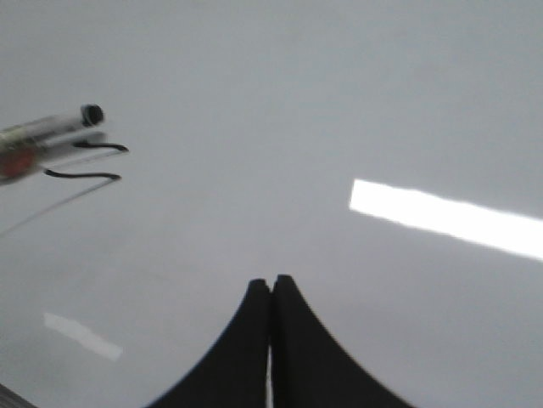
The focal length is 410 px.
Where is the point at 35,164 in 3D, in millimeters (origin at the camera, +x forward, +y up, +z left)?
(306, 22, 175)

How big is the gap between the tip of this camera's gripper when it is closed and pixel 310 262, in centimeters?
11.2

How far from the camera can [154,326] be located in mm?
228

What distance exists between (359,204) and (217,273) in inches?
3.54

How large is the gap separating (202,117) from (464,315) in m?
0.204

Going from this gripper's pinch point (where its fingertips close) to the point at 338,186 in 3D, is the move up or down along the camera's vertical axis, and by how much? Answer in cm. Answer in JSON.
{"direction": "up", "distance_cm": 3.7}

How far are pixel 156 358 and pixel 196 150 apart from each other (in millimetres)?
132

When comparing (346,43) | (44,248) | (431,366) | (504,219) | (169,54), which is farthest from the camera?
(169,54)

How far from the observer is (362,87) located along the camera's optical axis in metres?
0.277

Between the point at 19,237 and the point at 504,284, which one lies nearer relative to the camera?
the point at 504,284

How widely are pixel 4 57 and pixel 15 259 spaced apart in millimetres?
209

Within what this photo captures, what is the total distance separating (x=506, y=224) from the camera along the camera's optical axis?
21.6 cm

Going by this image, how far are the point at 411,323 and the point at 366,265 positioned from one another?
35 millimetres

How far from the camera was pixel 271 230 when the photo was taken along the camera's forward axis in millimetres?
242

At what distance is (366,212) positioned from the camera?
0.770 ft

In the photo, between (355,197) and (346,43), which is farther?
(346,43)

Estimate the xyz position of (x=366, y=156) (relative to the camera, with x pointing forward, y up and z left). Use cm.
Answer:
(25.2, 2.3, -5.5)

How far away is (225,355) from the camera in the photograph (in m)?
0.076

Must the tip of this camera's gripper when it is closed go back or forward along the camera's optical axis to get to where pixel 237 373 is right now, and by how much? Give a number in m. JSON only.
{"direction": "back", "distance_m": 0.047}

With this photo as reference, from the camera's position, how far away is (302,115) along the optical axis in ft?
0.908

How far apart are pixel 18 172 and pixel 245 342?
0.949ft

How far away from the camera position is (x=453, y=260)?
213 millimetres

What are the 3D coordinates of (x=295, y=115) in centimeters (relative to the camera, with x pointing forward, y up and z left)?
(27.8, 5.4, -1.4)

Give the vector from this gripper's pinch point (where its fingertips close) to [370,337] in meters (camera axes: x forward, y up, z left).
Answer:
(0.087, -0.038, -0.046)

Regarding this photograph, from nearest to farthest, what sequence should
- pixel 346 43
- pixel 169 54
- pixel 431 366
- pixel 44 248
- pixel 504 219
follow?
1. pixel 431 366
2. pixel 504 219
3. pixel 44 248
4. pixel 346 43
5. pixel 169 54

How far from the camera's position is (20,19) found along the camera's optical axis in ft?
1.305
